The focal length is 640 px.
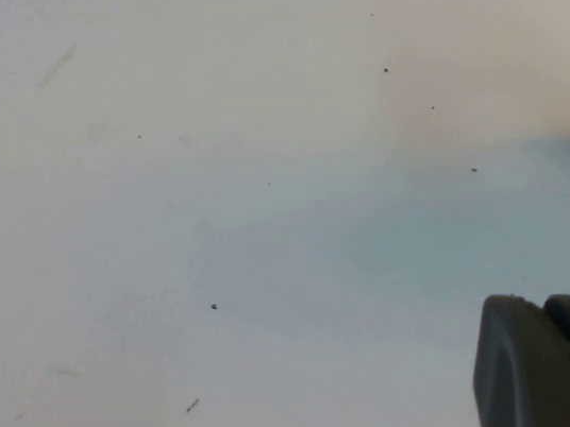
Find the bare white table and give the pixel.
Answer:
(216,211)

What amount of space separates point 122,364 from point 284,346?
0.194ft

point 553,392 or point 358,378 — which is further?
point 358,378

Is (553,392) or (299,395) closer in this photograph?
(553,392)

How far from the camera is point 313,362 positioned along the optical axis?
0.228 meters

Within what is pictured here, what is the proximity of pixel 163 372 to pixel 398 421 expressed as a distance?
0.084 meters

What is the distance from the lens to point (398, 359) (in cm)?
22.6

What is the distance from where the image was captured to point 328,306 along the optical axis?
24.1cm

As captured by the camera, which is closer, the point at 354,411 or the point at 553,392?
the point at 553,392

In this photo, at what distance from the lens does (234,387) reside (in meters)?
0.219

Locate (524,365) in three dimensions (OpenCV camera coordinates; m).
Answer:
(0.031, 0.020, 0.085)

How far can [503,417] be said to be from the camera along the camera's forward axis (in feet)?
0.316

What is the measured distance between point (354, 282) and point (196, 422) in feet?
0.254

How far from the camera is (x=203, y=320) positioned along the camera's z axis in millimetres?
242

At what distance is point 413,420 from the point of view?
0.697ft

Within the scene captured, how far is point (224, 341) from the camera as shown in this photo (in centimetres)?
23.7

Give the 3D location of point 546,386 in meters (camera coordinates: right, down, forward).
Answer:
(0.032, 0.021, 0.080)

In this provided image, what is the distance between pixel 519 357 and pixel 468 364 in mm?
138
